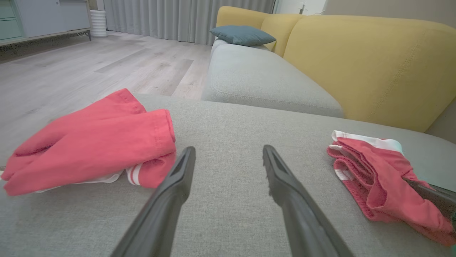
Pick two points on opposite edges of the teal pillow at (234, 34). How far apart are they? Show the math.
Real size ≈ 64.5 cm
Endpoints: (209, 31), (276, 39)
Size in pixels = √((276 - 209)² + (39 - 31)²) = 67 px
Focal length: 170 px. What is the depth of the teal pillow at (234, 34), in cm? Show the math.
Distance from the camera = focal length · real size / size in pixels = 170 · 64.5 / 67 = 163.7 cm
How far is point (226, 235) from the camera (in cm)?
17.8
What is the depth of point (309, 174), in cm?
25.8
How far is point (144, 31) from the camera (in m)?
3.192
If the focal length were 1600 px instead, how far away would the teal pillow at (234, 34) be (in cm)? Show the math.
Distance from the camera = focal length · real size / size in pixels = 1600 · 64.5 / 67 = 1540.3 cm
